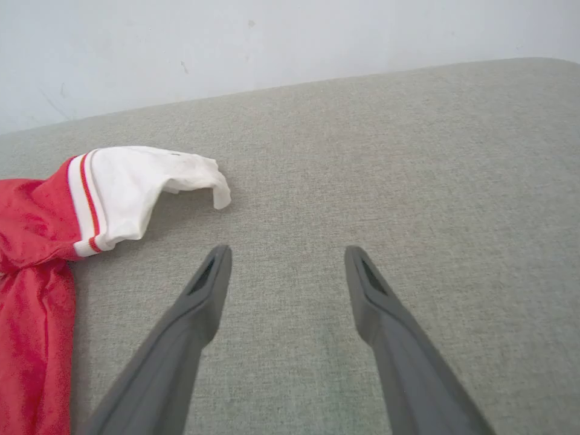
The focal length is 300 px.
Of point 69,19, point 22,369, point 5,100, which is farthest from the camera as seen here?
point 5,100

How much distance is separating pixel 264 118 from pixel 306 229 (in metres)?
0.161

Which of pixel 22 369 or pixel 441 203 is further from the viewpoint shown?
pixel 441 203

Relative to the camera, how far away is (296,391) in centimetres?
14.3

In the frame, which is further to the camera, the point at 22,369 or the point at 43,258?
the point at 43,258

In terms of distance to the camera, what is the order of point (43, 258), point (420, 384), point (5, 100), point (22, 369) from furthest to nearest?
point (5, 100), point (43, 258), point (22, 369), point (420, 384)

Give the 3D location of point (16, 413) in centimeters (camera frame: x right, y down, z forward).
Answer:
(-13.0, 9.4, 13.3)

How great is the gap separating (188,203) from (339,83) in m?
0.238

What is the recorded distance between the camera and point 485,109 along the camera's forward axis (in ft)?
0.912

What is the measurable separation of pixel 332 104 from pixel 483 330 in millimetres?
246

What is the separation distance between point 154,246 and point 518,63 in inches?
17.58

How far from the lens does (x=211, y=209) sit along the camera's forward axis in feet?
0.722

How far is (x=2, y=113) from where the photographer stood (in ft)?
1.762

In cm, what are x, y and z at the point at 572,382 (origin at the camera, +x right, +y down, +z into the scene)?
(13.0, 7.6, 13.1)

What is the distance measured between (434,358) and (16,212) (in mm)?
256

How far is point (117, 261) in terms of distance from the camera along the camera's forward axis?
0.650ft

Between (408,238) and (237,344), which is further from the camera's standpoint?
(408,238)

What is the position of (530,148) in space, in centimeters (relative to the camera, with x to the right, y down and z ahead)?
(19.1, -5.5, 23.3)

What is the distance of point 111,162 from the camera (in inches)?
7.72

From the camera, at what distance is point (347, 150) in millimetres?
251

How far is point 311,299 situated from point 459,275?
85 millimetres

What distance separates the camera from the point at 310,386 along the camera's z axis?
14.3 cm

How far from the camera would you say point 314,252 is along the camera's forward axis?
0.611ft
